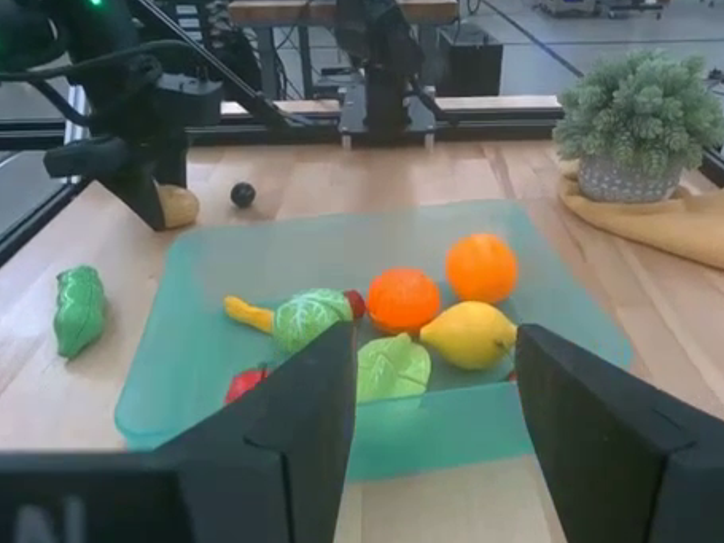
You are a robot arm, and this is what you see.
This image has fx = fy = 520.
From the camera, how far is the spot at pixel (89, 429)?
roughly 31.9 cm
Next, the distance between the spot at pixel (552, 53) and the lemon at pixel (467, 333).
roughly 421.1 cm
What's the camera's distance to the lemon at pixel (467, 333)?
roughly 32.0 cm
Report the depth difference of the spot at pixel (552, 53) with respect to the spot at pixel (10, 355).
roughly 350.6 cm
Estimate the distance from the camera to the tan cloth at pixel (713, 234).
roughly 41.7 cm
